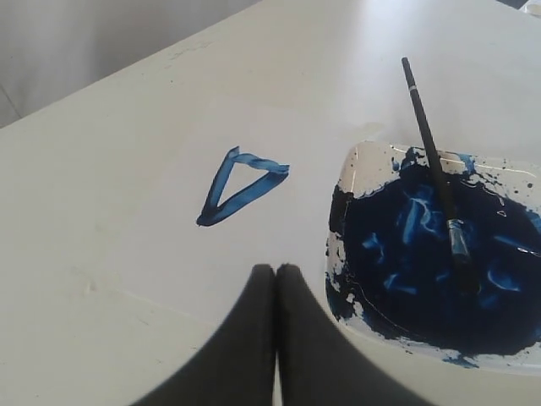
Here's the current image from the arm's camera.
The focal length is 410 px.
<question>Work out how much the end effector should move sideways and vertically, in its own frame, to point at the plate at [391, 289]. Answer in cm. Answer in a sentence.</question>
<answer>You'd move 11 centimetres to the right and 16 centimetres down.</answer>
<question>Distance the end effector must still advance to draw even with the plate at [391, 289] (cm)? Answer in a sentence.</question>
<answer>I'd say 23 centimetres.</answer>
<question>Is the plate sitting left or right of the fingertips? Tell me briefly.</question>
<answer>Right, no doubt.</answer>
